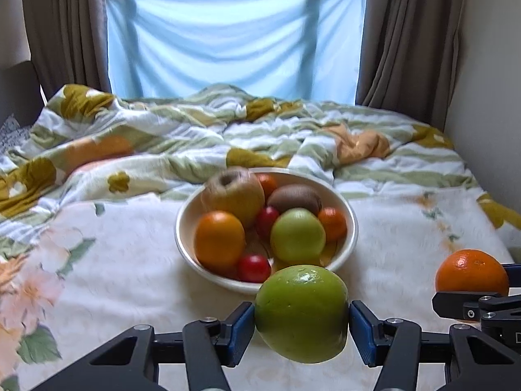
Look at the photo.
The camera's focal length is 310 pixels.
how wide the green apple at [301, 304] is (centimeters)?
4.2
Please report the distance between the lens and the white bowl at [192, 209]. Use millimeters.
335
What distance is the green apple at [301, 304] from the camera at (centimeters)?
12.7
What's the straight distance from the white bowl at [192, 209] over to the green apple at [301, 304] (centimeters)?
25.1
